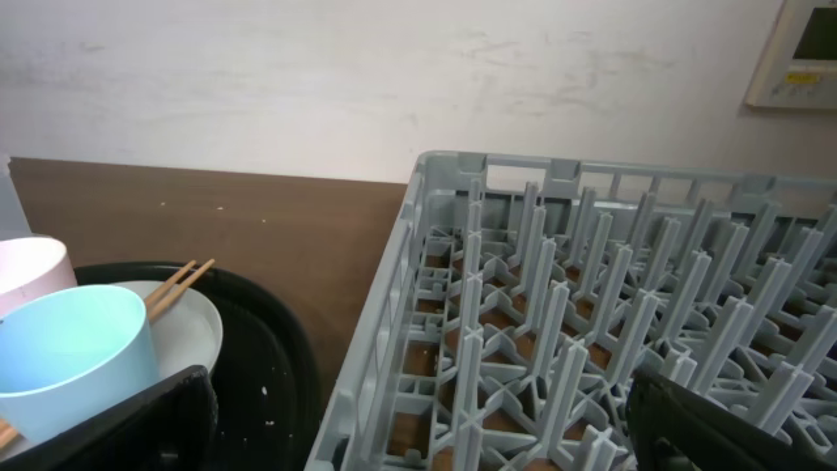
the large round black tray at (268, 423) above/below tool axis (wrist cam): down: 15 centimetres
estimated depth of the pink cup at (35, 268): 28 centimetres
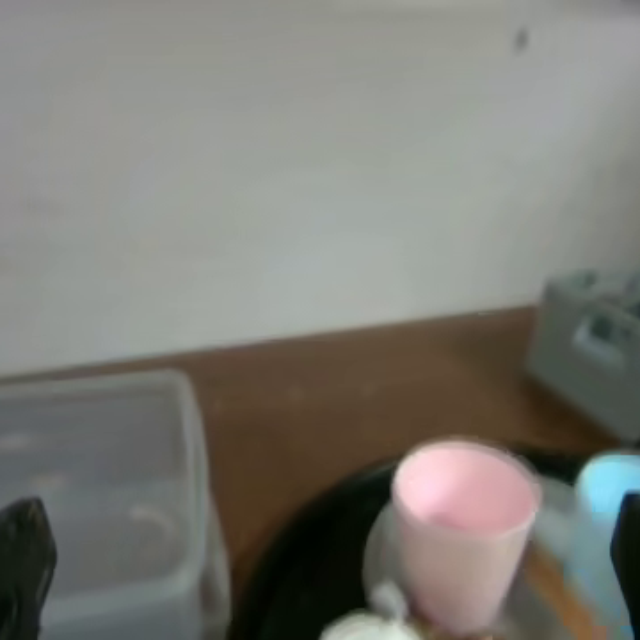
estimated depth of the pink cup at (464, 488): 34 centimetres
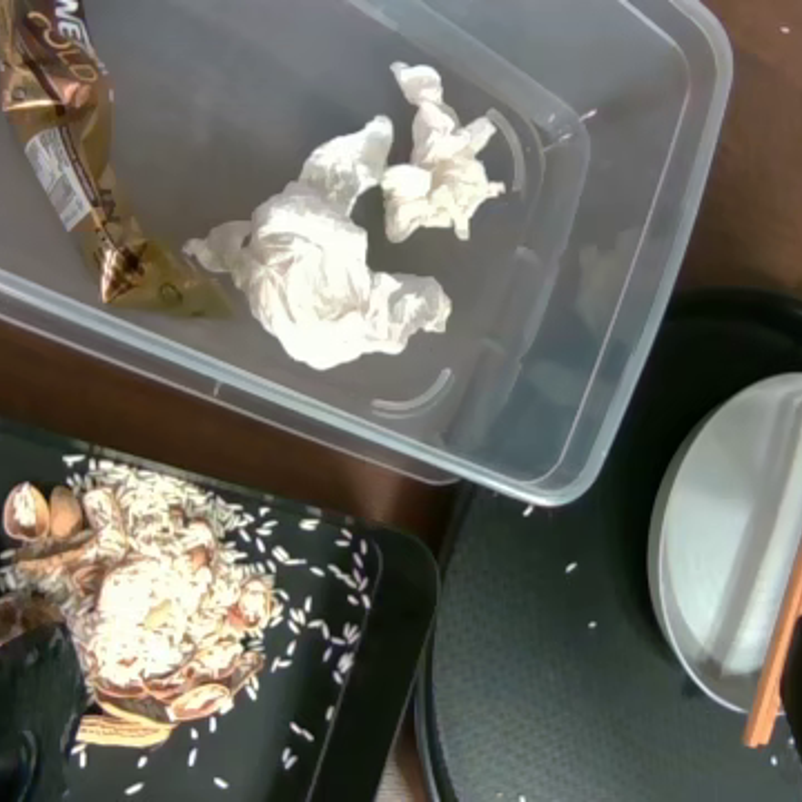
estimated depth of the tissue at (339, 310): 26 centimetres
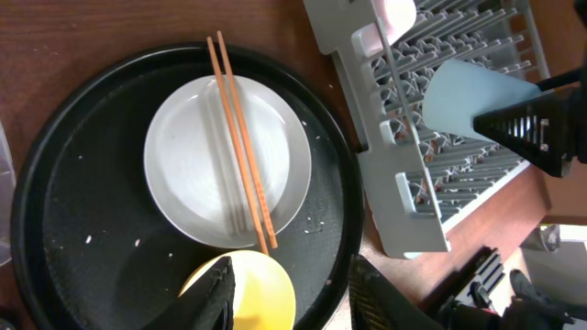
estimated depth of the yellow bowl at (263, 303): 33 centimetres
